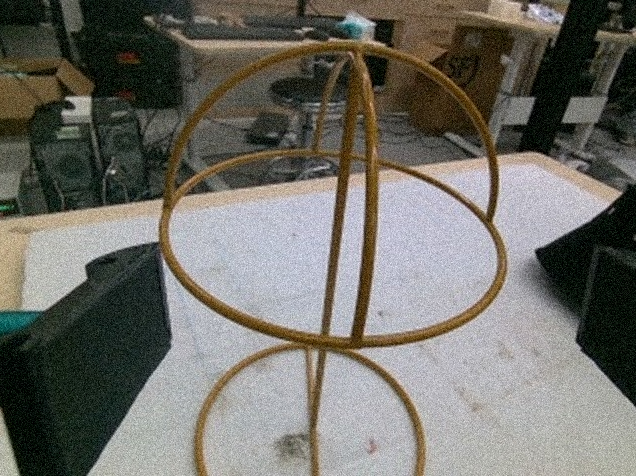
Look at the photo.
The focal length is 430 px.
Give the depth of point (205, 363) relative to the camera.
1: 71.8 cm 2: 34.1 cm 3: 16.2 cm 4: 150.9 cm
2
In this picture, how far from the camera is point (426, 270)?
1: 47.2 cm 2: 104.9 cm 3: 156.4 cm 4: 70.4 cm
1
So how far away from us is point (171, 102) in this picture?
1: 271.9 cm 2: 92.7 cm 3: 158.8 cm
1
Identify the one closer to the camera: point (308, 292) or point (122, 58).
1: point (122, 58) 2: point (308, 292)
2
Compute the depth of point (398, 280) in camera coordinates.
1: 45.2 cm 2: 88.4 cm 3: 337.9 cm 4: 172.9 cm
1
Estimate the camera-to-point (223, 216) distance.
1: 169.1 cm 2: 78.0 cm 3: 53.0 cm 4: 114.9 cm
3
